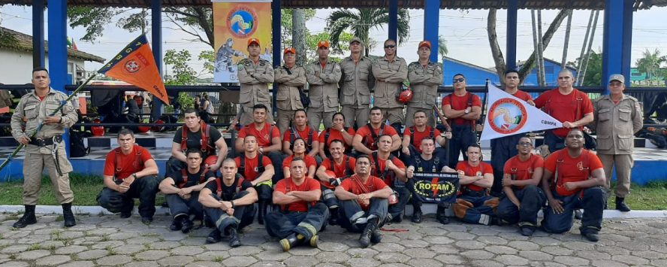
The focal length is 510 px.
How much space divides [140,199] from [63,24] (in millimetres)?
3539

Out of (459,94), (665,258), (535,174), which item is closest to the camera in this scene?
(665,258)

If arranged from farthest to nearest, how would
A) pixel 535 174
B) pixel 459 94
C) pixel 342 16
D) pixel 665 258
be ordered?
pixel 342 16
pixel 459 94
pixel 535 174
pixel 665 258

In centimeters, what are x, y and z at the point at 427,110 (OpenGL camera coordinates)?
(126, 30, -678)

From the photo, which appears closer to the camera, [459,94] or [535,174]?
[535,174]

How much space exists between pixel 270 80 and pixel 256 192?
1995 millimetres

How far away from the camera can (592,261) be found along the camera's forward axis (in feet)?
14.2

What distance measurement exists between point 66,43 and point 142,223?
3726 mm

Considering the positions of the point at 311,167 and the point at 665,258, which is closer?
the point at 665,258

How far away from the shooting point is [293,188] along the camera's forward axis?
5.19m

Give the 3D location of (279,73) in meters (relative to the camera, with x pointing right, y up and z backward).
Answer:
(-0.73, 0.81, -6.83)

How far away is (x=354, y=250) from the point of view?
462 centimetres

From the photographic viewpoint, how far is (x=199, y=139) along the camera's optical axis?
20.2ft

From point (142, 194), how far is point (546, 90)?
18.1 feet

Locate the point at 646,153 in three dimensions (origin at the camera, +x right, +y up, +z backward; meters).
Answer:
(5.86, -0.38, -9.53)

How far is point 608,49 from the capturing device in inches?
289

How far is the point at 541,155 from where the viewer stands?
20.4 feet

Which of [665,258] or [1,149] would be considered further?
[1,149]

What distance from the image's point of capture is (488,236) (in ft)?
16.8

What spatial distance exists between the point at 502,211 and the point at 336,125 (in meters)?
2.23

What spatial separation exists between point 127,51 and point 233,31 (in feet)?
6.62

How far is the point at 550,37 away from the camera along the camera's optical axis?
15.1 m

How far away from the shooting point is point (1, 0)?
32.6 feet
